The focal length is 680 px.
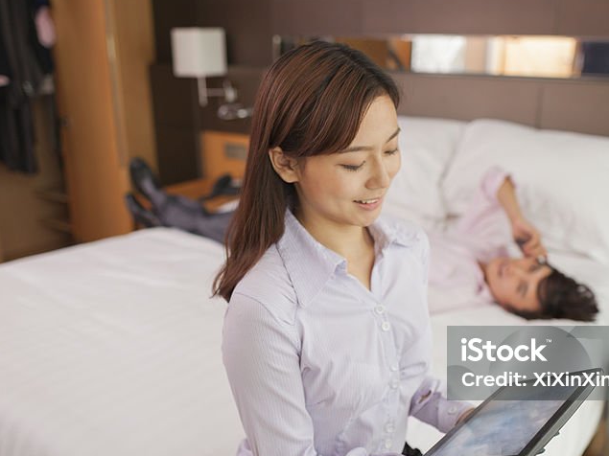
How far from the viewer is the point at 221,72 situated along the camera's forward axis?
3.56m

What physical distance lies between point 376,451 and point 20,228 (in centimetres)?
380

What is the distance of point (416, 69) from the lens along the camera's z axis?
2.94m

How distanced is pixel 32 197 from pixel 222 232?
212 cm

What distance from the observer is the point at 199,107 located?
390 cm

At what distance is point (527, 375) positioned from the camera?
1.61m

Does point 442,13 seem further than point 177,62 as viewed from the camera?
No

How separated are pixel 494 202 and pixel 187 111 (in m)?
2.17

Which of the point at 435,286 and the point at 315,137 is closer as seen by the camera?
the point at 315,137

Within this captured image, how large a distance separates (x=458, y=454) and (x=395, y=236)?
0.41 m

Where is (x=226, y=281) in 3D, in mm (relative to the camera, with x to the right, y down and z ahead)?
(-120, 83, 1062)

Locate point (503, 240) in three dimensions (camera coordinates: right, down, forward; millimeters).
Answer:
(651, 42, 2185)

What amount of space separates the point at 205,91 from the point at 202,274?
64.2 inches

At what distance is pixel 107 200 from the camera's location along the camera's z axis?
3.87m

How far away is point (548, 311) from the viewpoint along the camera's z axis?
1901 mm

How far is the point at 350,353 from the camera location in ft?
3.38

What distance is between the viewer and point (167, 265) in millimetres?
2454

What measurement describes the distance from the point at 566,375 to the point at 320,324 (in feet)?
1.23

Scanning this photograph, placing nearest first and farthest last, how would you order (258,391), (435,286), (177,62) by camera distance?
(258,391) < (435,286) < (177,62)

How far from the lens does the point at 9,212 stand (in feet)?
14.1

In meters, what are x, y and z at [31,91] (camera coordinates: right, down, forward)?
(-1.46, -0.73, 3.79)

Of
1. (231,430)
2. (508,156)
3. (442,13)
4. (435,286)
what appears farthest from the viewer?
(442,13)

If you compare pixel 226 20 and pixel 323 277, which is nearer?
pixel 323 277
